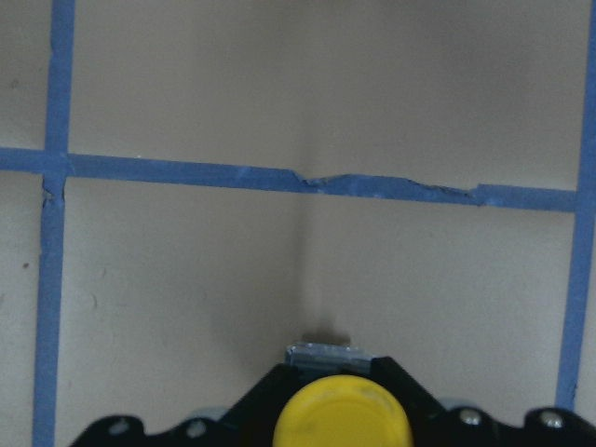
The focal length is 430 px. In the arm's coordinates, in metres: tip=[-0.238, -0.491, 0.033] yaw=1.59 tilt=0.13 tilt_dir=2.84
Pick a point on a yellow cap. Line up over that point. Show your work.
Yellow cap: pixel (344, 416)
Going straight down, the gripper lands at: (331, 379)
Offset right in the image ≈ -0.001 m
Offset up in the image ≈ 0.003 m
Image right, in the arm's axes = (cos(yaw), sin(yaw)) = (cos(1.59), sin(1.59)) = (-0.019, 1.000)
Image up, in the arm's axes = (-sin(yaw), cos(yaw)) = (-1.000, -0.019)
Move = offset right × image right + offset up × image up = -0.001 × (-0.019, 1.000) + 0.003 × (-1.000, -0.019) = (-0.003, -0.001) m
Goal = tip + move = (-0.238, -0.491) + (-0.003, -0.001) = (-0.241, -0.492) m
Distance to move = √((-0.003)² + (-0.001)²) = 0.003 m
Already lined up (within 0.02 m)? 0.003 < 0.02, so yes
